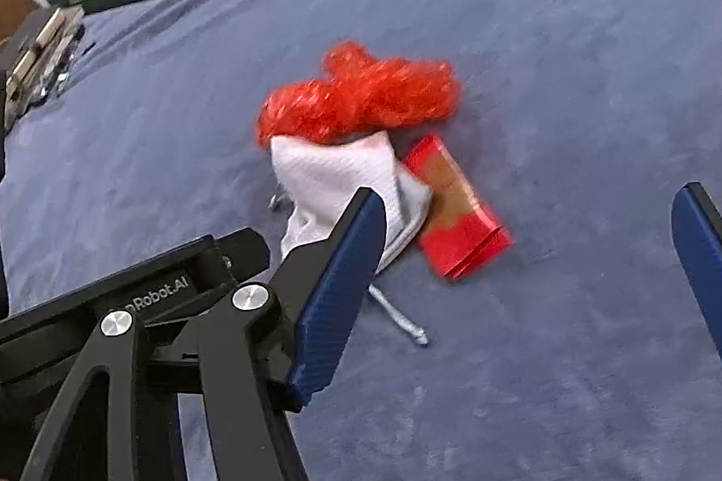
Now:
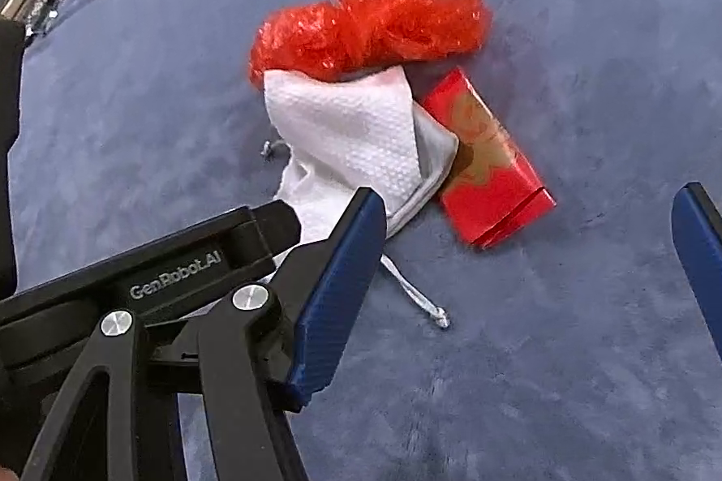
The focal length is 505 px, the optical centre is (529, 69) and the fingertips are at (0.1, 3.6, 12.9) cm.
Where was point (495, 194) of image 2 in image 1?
[463, 235]
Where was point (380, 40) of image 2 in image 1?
[366, 110]
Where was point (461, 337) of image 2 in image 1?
[437, 353]
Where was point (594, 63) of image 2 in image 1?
[548, 123]
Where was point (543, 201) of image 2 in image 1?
[501, 239]
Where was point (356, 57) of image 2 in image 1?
[347, 125]
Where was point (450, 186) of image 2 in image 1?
[426, 230]
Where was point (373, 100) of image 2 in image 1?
[362, 160]
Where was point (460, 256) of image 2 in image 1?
[435, 287]
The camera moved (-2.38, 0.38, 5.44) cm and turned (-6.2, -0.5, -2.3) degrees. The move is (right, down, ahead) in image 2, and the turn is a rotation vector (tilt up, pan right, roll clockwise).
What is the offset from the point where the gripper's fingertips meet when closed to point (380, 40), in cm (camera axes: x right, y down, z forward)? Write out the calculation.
Same point in image 1: (366, 110)
Lens distortion: small
Corrected for the turn = (366, 110) rotated by (6.2, 0.5, 2.3) degrees = (371, 49)
Disparity in x = 371 - 380 = -9 px, too small to triangulate
Depth by eye ~ 28.0 cm
Right of the camera ~ -8.5 cm
Down from the camera ~ -1.7 cm
Offset = (right, down, depth) - fingertips = (-8.5, -1.7, 28.0) - (0.1, 3.6, 12.9) = (-8.6, -5.3, 15.1) cm
Between the fingers? no
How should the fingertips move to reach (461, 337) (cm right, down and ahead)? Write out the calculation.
Same point in image 1: (437, 353)
Lens distortion: too large to triangulate
Depth by eye ~ 21.6 cm
Right of the camera ~ -3.3 cm
Down from the camera ~ 12.9 cm
Offset = (right, down, depth) - fingertips = (-3.3, 12.9, 21.6) - (0.1, 3.6, 12.9) = (-3.4, 9.3, 8.7) cm
Between the fingers? no
